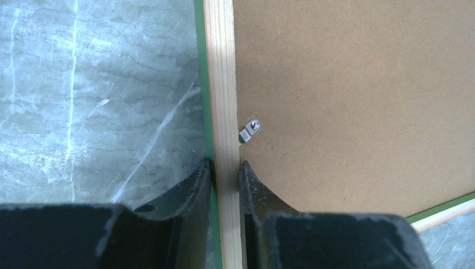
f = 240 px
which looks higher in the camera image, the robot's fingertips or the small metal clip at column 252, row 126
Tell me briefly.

The small metal clip at column 252, row 126 is higher in the camera image.

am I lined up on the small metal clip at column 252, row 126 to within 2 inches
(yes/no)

Yes.

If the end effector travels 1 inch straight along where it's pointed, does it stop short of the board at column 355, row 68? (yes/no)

Yes.

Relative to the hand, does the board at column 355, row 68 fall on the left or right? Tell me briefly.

Measured against the claw, the board at column 355, row 68 lies right.

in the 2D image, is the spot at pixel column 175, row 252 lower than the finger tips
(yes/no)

Yes.

